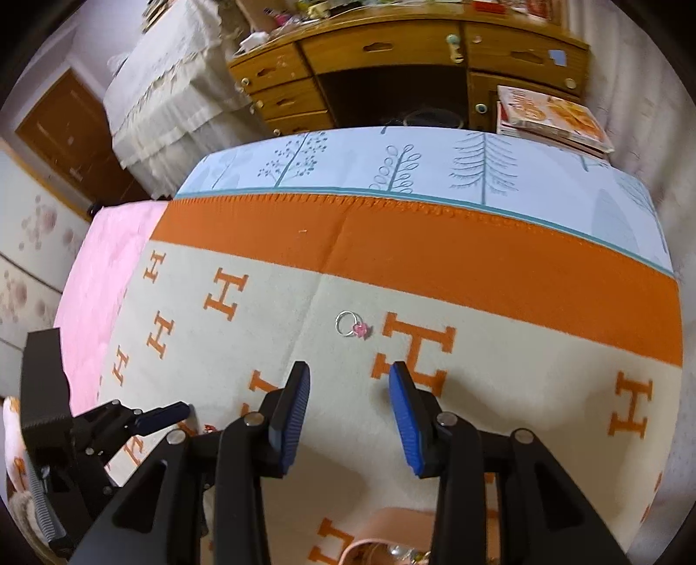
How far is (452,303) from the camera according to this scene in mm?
162

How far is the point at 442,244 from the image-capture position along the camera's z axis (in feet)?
0.586

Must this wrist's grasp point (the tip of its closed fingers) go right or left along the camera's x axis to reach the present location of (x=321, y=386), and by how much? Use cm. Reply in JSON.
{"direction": "left", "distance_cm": 1.9}

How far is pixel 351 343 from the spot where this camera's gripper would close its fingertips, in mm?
44

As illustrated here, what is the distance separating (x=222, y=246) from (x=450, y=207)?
22.2cm

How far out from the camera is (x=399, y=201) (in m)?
0.202

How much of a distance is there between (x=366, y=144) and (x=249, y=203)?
14.2 centimetres

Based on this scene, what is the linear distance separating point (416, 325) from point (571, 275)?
0.122 metres

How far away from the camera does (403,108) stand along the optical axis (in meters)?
0.803

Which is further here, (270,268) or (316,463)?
(270,268)

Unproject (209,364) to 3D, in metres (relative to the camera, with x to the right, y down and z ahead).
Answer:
(-0.120, 0.056, 0.203)

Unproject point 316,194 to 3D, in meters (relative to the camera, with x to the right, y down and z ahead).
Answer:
(-0.030, -0.098, 0.234)

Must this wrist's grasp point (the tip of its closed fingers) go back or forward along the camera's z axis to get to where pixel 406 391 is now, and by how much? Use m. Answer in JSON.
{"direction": "back", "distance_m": 0.035}

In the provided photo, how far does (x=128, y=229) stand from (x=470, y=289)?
105.6 centimetres

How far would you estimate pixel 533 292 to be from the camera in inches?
5.73

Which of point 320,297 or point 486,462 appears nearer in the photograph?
point 486,462

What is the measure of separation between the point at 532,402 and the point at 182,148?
5.321ft

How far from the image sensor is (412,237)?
0.617ft

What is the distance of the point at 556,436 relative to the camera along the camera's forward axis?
108 millimetres

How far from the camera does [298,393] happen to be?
0.091 metres

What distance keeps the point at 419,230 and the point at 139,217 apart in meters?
0.957

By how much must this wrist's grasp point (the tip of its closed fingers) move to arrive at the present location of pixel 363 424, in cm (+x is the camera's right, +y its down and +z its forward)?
(0.8, 4.0, 2.1)

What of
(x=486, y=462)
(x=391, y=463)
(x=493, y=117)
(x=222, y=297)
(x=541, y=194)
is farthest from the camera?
(x=493, y=117)

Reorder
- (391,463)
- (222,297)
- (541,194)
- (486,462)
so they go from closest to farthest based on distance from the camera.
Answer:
1. (486,462)
2. (391,463)
3. (541,194)
4. (222,297)

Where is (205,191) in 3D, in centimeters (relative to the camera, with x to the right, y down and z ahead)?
(-20.5, -15.6, 31.9)

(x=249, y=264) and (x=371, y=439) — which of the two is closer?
(x=371, y=439)

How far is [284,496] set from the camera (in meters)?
0.144
